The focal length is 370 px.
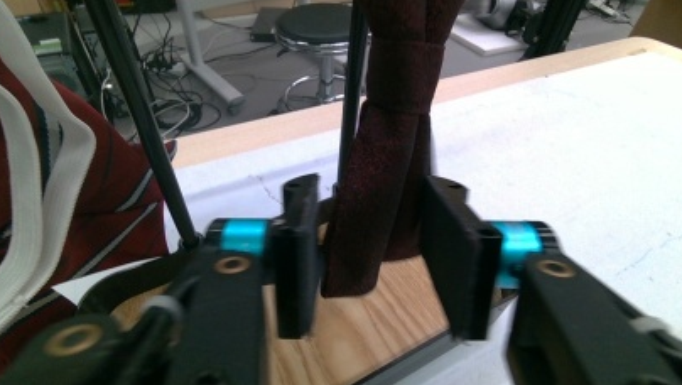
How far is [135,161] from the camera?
0.481 feet

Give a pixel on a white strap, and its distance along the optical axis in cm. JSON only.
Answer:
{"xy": [29, 171], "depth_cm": 9.4}

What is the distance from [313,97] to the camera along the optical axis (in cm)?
156.7

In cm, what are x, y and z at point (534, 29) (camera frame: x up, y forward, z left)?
(88.4, 197.7, -104.7)

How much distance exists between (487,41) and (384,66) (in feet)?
7.37

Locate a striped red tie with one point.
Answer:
[105,196]

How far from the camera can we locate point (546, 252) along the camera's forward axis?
77mm

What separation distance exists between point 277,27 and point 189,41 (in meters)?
0.67

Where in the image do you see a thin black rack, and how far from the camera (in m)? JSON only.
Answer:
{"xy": [137, 113], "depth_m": 0.129}

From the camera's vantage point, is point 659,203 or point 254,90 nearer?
point 659,203

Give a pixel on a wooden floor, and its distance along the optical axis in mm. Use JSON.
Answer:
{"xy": [375, 323], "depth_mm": 185}

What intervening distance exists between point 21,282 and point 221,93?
1.50 m

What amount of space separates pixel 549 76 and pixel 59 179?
45.8 cm

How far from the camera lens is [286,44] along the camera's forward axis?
108.1cm

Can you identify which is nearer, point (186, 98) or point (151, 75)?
point (186, 98)

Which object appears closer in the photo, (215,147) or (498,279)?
(498,279)

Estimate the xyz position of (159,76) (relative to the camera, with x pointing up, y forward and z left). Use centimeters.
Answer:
(52.8, 164.8, 82.9)

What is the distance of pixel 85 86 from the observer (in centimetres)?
114.0

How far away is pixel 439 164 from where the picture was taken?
28.9cm

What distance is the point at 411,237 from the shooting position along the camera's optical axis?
0.12 meters

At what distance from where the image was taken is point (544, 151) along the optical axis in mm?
310
